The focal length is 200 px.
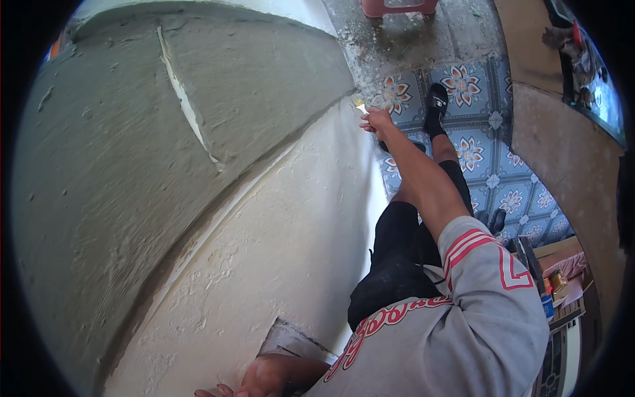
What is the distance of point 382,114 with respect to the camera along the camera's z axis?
49.7cm

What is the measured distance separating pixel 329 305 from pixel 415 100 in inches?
38.86

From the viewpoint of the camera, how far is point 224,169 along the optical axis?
0.222 meters

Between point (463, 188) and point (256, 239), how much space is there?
1.787ft

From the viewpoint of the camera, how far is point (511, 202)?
38.96 inches

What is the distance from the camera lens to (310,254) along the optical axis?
400 mm

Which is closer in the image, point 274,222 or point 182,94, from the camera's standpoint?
point 182,94

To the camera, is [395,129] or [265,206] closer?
[265,206]

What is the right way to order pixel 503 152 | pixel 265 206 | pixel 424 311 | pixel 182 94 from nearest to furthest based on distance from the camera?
1. pixel 182 94
2. pixel 424 311
3. pixel 265 206
4. pixel 503 152

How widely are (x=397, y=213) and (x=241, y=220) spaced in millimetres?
549

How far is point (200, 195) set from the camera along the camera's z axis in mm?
188

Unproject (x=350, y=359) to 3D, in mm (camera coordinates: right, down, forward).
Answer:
(39, 222, 221)

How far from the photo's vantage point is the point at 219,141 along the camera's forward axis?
8.41 inches

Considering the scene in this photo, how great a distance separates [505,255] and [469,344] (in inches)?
4.21

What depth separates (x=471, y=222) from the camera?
0.718ft

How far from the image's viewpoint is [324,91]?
53.0cm

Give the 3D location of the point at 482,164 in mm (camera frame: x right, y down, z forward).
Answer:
(960, -225, 935)

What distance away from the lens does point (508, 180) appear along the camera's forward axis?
0.914 metres

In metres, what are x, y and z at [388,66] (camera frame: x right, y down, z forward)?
(0.325, -0.669, 0.806)

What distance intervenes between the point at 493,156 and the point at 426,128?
49.8cm

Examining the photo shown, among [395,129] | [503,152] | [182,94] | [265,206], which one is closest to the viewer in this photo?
[182,94]

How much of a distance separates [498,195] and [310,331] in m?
1.415

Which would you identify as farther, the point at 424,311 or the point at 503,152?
the point at 503,152
